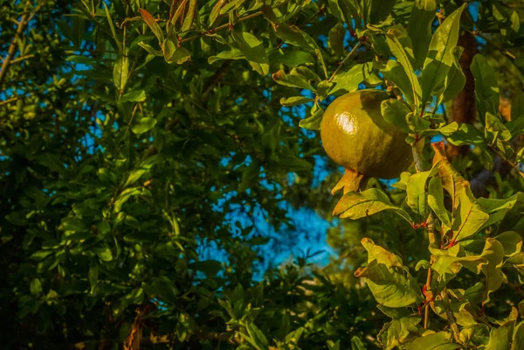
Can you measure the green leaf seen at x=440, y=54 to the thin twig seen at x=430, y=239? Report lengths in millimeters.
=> 135 mm
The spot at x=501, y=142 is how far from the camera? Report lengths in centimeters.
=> 72.9 cm
